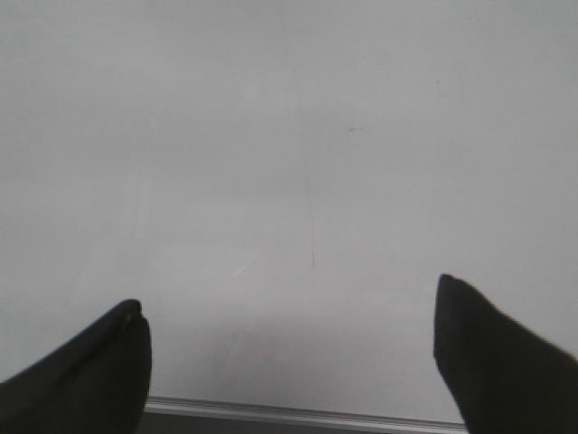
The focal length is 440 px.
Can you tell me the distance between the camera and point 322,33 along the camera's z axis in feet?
0.83

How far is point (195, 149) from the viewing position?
0.29m

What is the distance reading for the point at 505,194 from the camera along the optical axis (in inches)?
11.29

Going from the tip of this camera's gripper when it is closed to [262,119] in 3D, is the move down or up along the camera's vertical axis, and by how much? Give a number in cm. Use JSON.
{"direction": "up", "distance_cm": 8.6}

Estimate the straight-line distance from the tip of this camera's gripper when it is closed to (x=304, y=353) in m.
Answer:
0.26

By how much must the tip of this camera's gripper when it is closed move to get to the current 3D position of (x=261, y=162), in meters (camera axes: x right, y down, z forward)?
(-0.019, -0.061, 0.173)

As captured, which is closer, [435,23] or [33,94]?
[435,23]

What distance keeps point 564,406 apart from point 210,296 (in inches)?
11.55

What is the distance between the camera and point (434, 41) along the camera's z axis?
0.25 metres

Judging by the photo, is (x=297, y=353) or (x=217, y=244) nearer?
(x=217, y=244)

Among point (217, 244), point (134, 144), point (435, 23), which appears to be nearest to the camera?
point (435, 23)

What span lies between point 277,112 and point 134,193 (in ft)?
0.38

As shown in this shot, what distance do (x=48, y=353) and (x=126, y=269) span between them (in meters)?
0.12

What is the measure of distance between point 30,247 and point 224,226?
147mm

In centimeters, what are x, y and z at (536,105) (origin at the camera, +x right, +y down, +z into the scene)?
(14.5, -5.9, 26.0)

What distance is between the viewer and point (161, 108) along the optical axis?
0.28 metres

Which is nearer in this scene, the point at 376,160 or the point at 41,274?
the point at 376,160

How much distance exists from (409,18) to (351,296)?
191 mm

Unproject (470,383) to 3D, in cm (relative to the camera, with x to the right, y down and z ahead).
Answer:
(4.1, 3.9, 9.9)

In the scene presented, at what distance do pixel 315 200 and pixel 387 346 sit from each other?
139 millimetres

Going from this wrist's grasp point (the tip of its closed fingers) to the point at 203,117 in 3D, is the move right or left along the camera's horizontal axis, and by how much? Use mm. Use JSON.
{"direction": "left", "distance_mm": 55}

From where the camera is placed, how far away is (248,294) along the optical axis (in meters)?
0.34

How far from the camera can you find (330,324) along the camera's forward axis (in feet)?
1.13

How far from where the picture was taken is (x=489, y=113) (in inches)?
10.40

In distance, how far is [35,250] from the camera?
331 millimetres

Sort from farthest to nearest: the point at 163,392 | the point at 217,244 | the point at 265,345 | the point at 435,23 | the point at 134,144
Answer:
the point at 163,392, the point at 265,345, the point at 217,244, the point at 134,144, the point at 435,23

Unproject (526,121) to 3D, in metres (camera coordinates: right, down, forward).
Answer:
(0.142, -0.050, 0.265)
